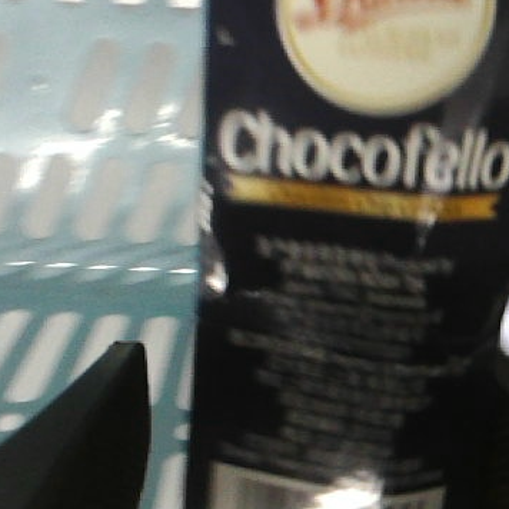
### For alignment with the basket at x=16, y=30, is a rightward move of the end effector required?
No.

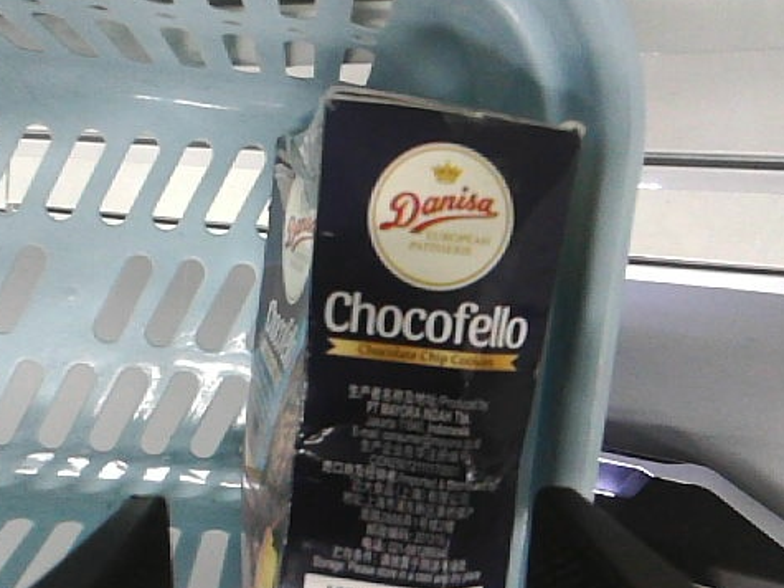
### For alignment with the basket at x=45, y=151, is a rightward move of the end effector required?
No.

